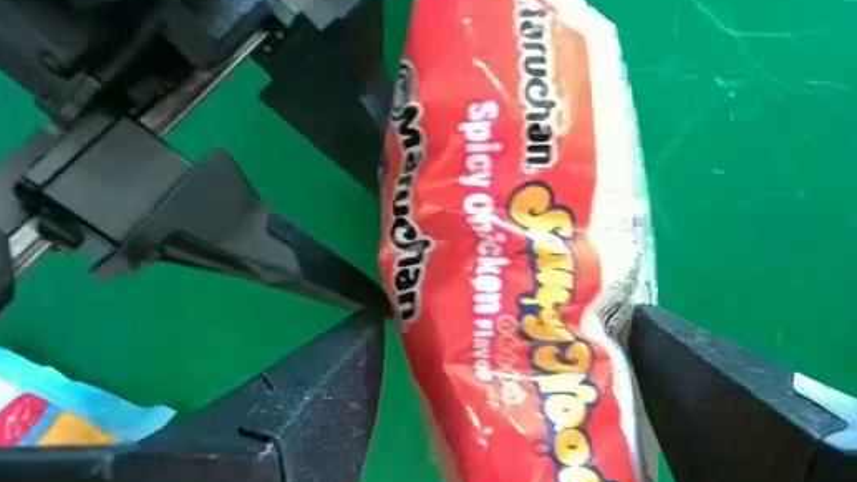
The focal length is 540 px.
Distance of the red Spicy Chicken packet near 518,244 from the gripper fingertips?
Estimated at 0.025 meters.
